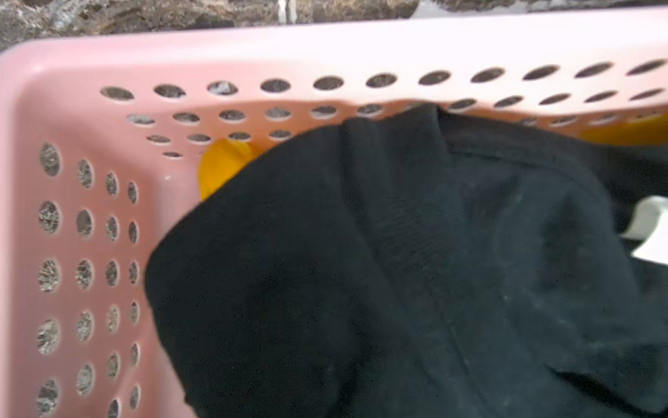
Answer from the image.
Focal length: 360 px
<question>distance the basket located at (12, 315) and the spot at pixel (466, 5)
(Unit: mm)</question>
<answer>roughly 211 millimeters</answer>
<question>Checking: how far is the spot at pixel (604, 85) from my camera right now in mm?</question>
<answer>roughly 114 millimeters</answer>
<question>Depth to the basket located at (12, 315), please. (Unit: mm)</question>
<answer>roughly 70 millimeters</answer>
<question>Between the spot at pixel (614, 239) and the spot at pixel (33, 348), which is at greater depth?</question>
<answer>the spot at pixel (614, 239)</answer>
<question>Is it the case that the spot at pixel (466, 5) is closer to the camera than the spot at pixel (4, 134)? Yes or no?</question>
<answer>no</answer>
<question>How far does the camera sit from the spot at pixel (264, 4) in mm?</question>
<answer>roughly 179 millimeters</answer>
<question>Quick check: how far is the spot at pixel (604, 85) from the spot at pixel (614, 239) in mm?</question>
<answer>roughly 41 millimeters</answer>
